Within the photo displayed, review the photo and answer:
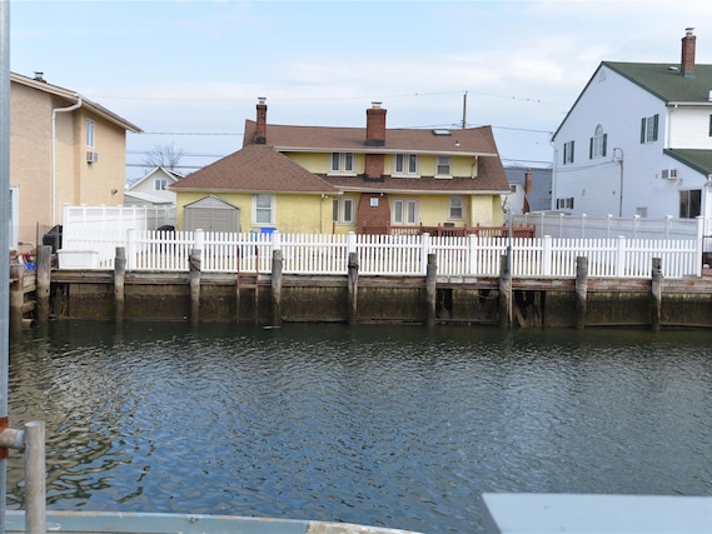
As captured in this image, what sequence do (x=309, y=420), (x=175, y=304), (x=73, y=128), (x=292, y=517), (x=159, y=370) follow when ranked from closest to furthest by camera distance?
(x=292, y=517) < (x=309, y=420) < (x=159, y=370) < (x=175, y=304) < (x=73, y=128)

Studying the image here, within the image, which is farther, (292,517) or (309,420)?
(309,420)

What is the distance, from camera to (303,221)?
3200cm

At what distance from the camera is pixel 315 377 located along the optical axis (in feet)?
54.5

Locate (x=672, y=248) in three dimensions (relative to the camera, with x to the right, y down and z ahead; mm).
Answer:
(9307, -552, 24122)

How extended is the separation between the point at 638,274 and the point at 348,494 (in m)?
16.8

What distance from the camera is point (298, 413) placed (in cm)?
1380

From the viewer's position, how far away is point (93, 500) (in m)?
9.49

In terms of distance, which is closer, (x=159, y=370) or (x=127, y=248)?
(x=159, y=370)

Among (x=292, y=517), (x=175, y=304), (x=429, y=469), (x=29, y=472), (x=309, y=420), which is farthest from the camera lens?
(x=175, y=304)

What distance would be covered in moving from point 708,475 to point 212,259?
15.7 meters

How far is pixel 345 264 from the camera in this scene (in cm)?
2370

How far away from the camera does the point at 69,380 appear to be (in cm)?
1577

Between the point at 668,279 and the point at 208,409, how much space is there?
15102mm

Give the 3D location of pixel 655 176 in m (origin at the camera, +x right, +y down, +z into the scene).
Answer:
(12.25, -3.69, 33.60)

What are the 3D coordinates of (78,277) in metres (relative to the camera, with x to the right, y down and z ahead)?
(-7.79, 0.28, 22.71)

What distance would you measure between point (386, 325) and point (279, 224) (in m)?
10.2

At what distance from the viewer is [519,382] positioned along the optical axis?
16703 millimetres

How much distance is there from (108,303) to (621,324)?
1460cm

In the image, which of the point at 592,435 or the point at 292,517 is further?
the point at 592,435

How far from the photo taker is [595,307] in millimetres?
23390

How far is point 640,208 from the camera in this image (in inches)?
1368

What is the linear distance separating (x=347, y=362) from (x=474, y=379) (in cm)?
303
